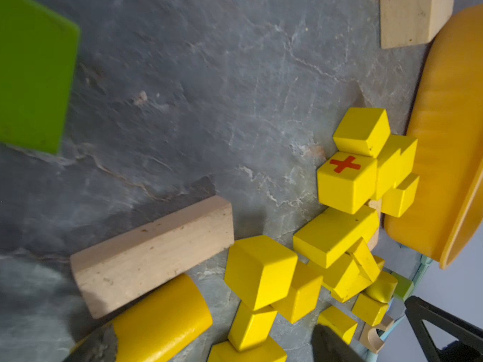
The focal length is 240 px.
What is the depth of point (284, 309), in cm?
17.4
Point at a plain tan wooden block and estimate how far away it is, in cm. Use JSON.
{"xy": [130, 264], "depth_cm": 9.9}
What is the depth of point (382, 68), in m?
0.184
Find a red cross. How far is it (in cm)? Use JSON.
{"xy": [344, 164], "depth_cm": 17.0}
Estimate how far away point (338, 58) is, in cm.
15.2
